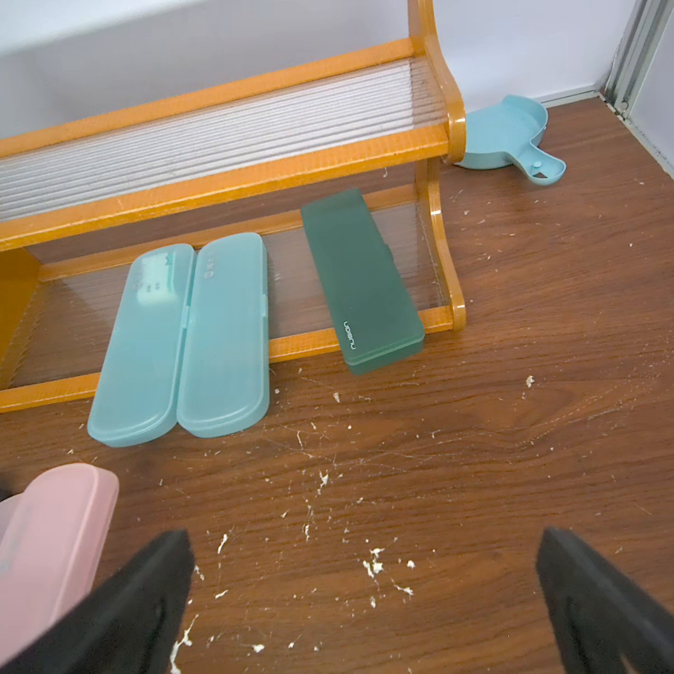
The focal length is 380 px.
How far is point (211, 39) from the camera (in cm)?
45.5
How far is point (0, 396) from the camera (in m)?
0.394
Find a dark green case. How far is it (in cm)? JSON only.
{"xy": [371, 305], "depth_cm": 33.9}
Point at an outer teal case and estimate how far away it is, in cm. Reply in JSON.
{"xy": [225, 361], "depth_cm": 34.2}
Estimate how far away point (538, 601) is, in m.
0.245
